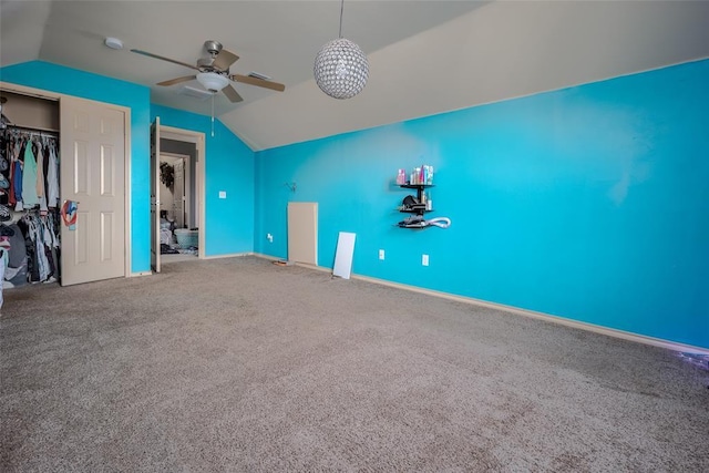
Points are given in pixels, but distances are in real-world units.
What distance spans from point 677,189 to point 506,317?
1.56m

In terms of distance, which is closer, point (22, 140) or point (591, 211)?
point (591, 211)

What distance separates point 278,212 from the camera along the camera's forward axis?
6008 millimetres

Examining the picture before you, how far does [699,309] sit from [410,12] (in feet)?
9.88

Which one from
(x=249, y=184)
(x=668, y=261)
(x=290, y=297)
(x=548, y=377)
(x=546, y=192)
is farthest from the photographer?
(x=249, y=184)

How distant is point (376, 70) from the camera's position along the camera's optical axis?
3.48 m

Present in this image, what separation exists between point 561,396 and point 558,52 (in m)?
2.51

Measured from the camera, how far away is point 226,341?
233 cm

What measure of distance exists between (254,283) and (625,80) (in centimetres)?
412

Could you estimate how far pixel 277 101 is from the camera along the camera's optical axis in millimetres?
4766

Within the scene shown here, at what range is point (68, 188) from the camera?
3.75 m

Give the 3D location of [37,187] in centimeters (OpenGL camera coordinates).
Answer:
(-367, 56, -384)

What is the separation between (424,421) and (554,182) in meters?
2.43

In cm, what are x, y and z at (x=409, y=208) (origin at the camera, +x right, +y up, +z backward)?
(63, 32, -381)

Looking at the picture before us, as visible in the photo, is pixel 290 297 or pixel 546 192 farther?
pixel 290 297

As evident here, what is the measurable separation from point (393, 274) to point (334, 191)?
160 cm

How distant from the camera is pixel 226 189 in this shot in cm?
618

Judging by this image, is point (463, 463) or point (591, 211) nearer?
point (463, 463)

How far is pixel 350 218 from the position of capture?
15.5 ft

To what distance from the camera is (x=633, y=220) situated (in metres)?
2.56

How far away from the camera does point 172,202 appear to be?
31.0 ft

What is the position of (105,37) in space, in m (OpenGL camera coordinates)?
(-2.30, 1.84, -3.06)

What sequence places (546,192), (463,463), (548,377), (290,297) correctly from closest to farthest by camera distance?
(463,463) < (548,377) < (546,192) < (290,297)
